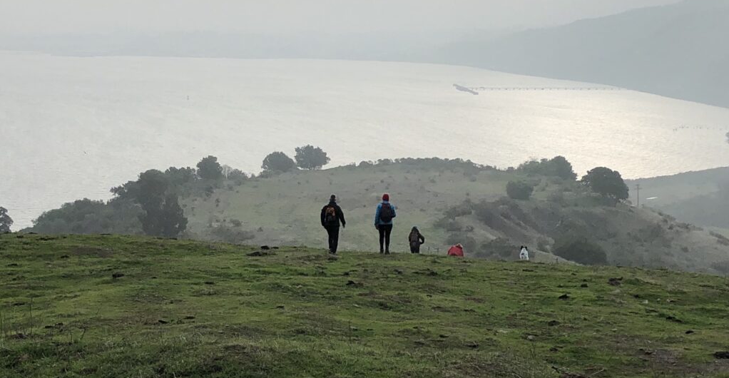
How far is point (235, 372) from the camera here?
992 centimetres

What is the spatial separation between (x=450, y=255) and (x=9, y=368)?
1765 centimetres

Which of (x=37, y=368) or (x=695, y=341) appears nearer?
(x=37, y=368)

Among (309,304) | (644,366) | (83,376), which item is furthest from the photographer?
(309,304)

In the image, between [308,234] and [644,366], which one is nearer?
[644,366]

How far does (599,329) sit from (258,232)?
65251 mm

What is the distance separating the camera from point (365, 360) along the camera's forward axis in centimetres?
1070

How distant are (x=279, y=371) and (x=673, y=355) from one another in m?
6.82

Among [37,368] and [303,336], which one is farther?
[303,336]

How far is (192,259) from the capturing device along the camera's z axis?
70.0 ft

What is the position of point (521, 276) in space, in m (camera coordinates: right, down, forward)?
(4.57, 2.55, 20.94)

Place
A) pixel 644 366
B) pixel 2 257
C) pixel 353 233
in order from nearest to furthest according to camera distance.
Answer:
1. pixel 644 366
2. pixel 2 257
3. pixel 353 233

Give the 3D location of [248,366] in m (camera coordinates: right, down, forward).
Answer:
(-1.62, 2.47, 10.07)

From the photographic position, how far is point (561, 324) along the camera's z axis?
14.7 m

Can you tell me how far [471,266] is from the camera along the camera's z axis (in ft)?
73.7

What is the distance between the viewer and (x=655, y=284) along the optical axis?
64.5 ft

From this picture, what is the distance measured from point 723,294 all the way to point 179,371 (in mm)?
14743

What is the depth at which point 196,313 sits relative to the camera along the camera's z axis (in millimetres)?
14238

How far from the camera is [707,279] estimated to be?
861 inches

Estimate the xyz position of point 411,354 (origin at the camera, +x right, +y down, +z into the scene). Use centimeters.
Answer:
(75, 265, 1148)

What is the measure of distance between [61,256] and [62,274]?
2983 millimetres

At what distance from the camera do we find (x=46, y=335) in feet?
39.4

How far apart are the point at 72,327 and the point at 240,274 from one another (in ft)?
21.6
